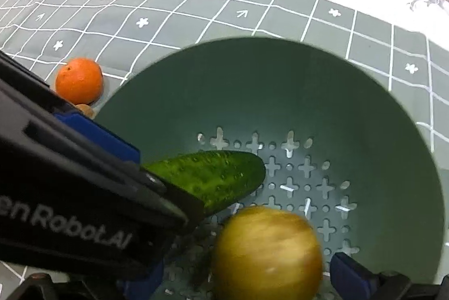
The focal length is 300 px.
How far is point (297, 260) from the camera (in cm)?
13.5
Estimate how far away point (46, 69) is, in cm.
26.1
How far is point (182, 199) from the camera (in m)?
0.114
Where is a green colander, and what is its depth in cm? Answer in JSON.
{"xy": [347, 160], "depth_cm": 20.2}
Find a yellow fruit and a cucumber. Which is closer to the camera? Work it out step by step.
Yellow fruit: pixel (266, 260), depth ~ 13.3 cm
Cucumber: pixel (219, 178), depth ~ 16.2 cm
Comparison: 13.3 < 16.2
Closer: yellow fruit
